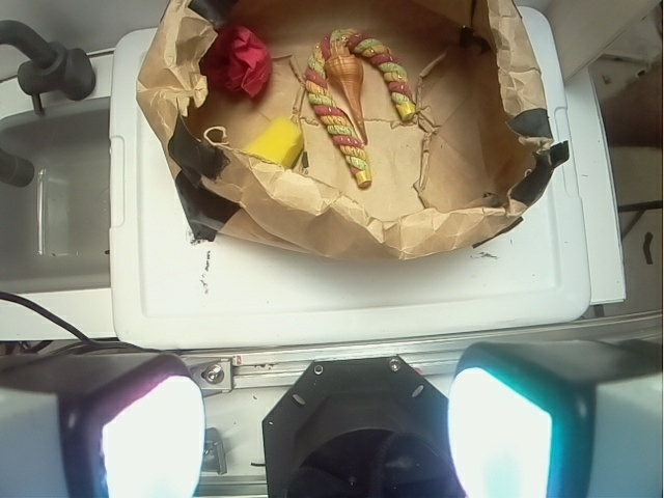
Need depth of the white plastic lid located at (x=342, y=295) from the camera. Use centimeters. 29.1 cm
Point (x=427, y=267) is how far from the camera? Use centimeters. 29.2 cm
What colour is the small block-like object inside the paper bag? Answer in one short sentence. It is yellow.
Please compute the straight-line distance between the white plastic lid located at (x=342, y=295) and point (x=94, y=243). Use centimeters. 22.8 cm
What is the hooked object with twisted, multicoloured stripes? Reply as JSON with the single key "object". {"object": "candy cane"}
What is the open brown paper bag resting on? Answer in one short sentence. It is resting on a flat white plastic surface that looks like a bin lid.
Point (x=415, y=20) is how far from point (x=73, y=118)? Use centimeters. 33.0 cm
